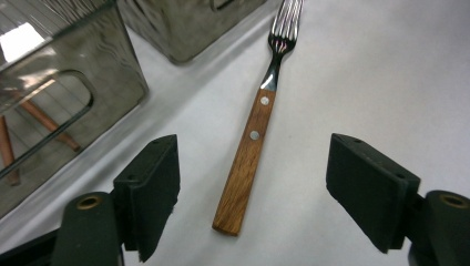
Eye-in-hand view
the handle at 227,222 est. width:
14 mm
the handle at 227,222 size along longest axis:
98 mm
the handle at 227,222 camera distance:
135 mm
